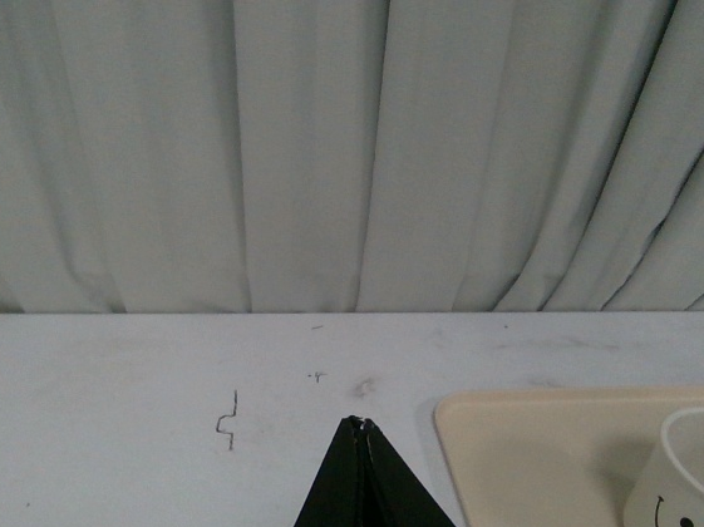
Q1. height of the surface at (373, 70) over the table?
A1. 260 millimeters.

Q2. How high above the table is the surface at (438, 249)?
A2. 96 millimeters.

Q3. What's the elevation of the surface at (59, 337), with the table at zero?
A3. 0 millimeters.

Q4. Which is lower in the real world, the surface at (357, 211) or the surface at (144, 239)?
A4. The surface at (144, 239).

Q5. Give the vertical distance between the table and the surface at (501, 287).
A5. 40 millimeters.

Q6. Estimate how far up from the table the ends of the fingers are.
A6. 242 millimeters.

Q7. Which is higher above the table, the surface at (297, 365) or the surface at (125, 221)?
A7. The surface at (125, 221).

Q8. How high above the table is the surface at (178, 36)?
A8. 284 millimeters.

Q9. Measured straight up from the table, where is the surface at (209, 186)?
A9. 163 millimeters.

